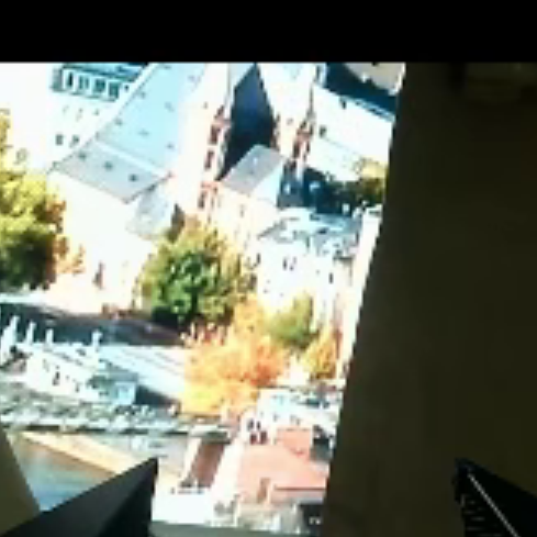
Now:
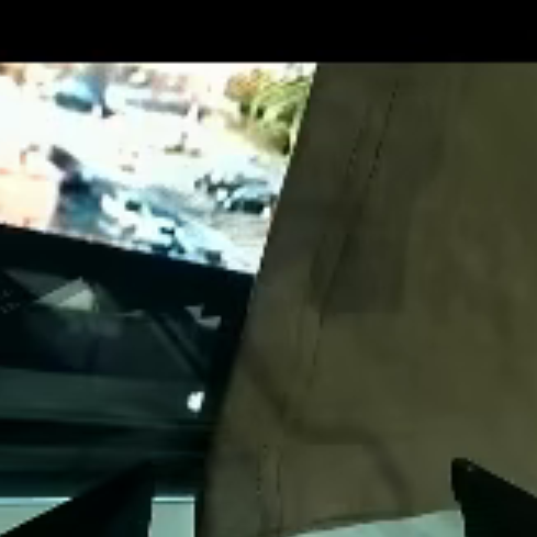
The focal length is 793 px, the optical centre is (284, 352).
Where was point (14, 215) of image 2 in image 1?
[225, 522]
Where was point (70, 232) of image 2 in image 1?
[252, 527]
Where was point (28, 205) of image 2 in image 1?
[231, 516]
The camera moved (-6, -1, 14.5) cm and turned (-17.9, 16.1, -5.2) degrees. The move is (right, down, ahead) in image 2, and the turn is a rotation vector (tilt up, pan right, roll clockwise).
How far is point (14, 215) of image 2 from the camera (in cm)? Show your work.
Same point in image 1: (225, 522)
Lens distortion: small
Without the rotation = (225, 522) rotated by (17.9, -16.1, 5.2) degrees = (-13, 256)
Shift in y = 256 - 215 = 41 px
Pixels from centre = 256 - 352 = -96 px
Depth = (focal length * move down - pixels from centre * move ahead) / shift = (793 * (-1) - (-96) * 14.5) / 41 = (-793 - (-1392)) / 41 = 599 / 41 = 14.6 cm
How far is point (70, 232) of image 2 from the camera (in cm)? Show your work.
Same point in image 1: (252, 527)
Lens distortion: small
Without the rotation = (252, 527) rotated by (17.9, -16.1, 5.2) degrees = (16, 263)
Shift in x = 16 - 70 = -54 px
Pixels from centre = 16 - 284 = -268 px
Depth = (focal length * move right - pixels from centre * move ahead) / shift = (793 * (-6) - (-268) * 14.5) / (-54) = (-4758 - (-3886)) / (-54) = -872 / (-54) = 16.1 cm
